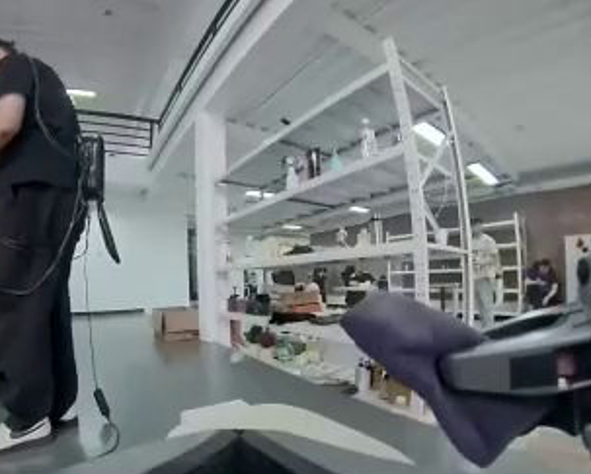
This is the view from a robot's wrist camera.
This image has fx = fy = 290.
* **d_depth(the point at (315, 307), the point at (196, 377)):** 2.2 feet
* **farther one between the point at (160, 53) and the point at (414, 437):** The point at (160, 53)
* **the point at (118, 213) farther than the point at (135, 435) by:** 14.0 feet
* **the point at (369, 127) camera range:** 5.0 feet
